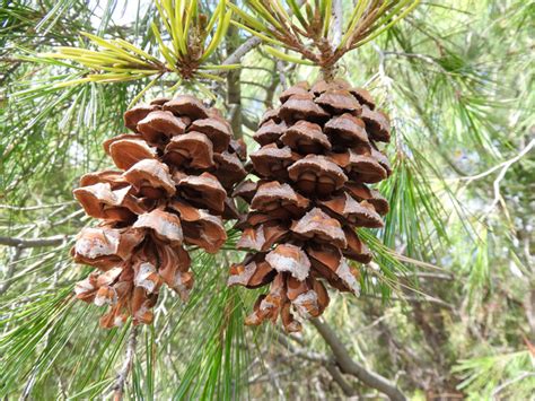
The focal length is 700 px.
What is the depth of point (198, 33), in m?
0.373
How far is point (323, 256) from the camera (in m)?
0.360
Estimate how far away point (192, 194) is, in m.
0.360
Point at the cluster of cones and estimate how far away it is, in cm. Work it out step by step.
Position in the image: (199, 202)
Endpoints: (75, 245), (388, 164)
Size in pixels = sqrt((388 - 75)**2 + (245 - 164)**2) = 323 px
True size ~ 16.5 cm
Distance = focal length * true size / size in pixels = 700 * 16.5 / 323 = 35.8 cm
